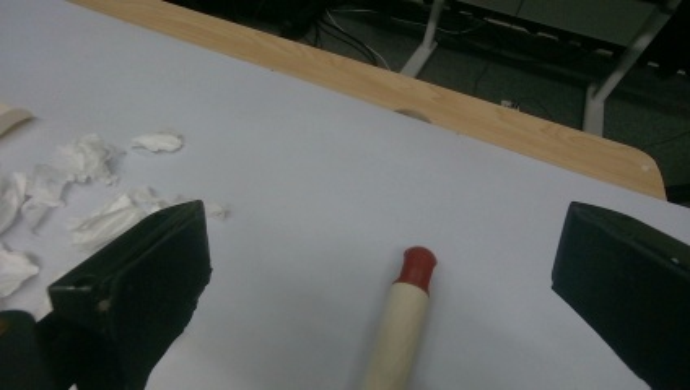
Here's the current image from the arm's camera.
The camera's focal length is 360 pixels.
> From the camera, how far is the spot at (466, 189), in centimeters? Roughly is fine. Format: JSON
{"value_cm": 29}
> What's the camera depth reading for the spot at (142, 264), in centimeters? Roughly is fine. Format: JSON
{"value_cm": 6}
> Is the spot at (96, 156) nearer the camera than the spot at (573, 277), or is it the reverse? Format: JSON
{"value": "spot at (573, 277)"}
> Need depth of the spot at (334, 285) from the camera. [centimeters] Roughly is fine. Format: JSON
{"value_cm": 23}
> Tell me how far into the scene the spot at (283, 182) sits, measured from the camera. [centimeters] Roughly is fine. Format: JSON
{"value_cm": 28}
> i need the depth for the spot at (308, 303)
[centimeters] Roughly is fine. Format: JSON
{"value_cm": 22}
